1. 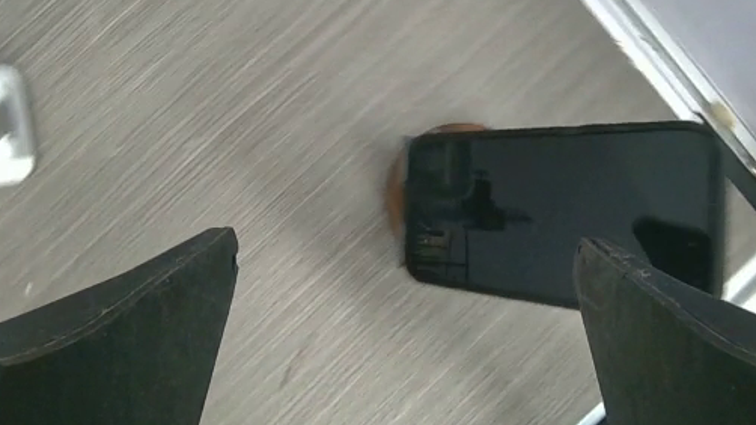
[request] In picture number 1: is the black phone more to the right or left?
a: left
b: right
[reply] b
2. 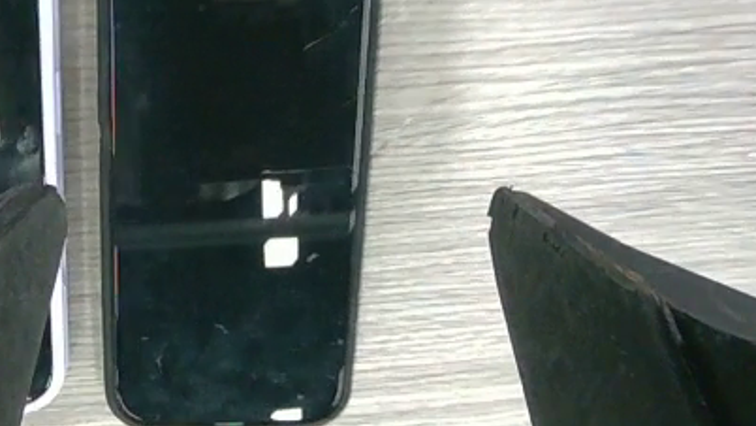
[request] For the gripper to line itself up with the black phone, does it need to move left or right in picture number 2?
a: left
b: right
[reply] a
